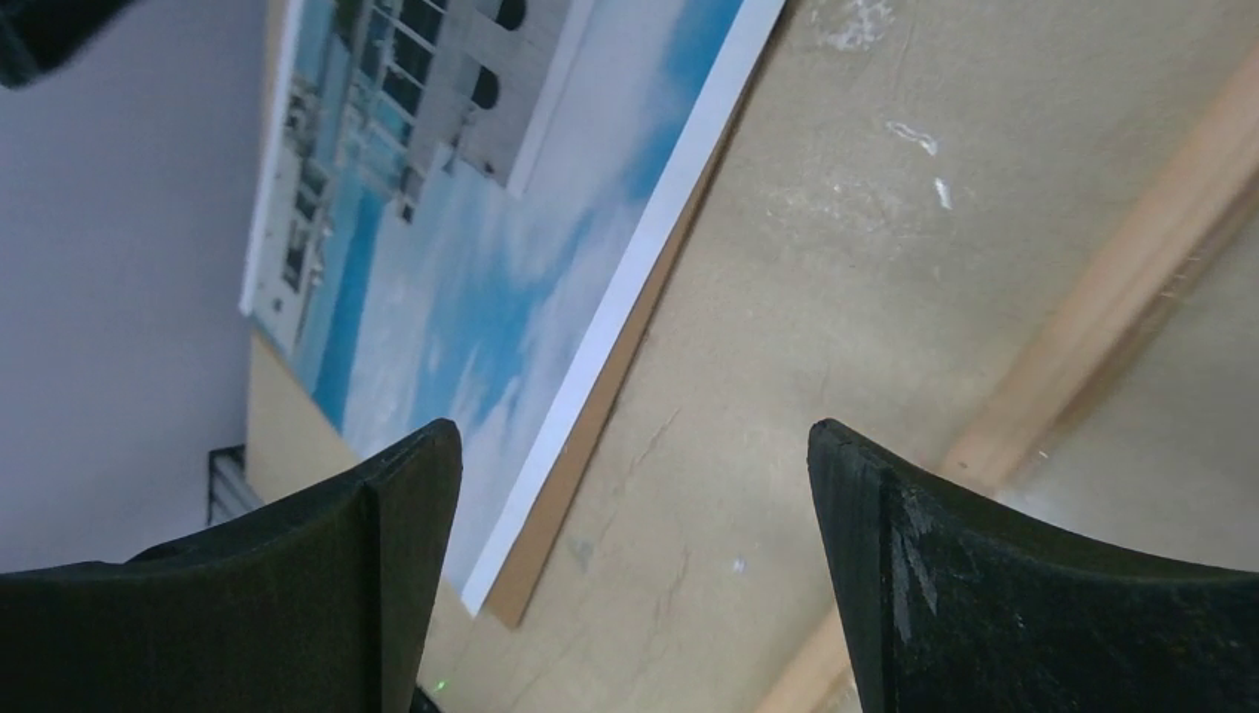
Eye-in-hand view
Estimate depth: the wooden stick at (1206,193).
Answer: Approx. 6.0 inches.
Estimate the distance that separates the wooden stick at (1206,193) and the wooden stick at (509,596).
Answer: Approx. 12.5 inches.
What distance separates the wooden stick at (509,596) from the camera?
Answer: Approx. 13.2 inches.
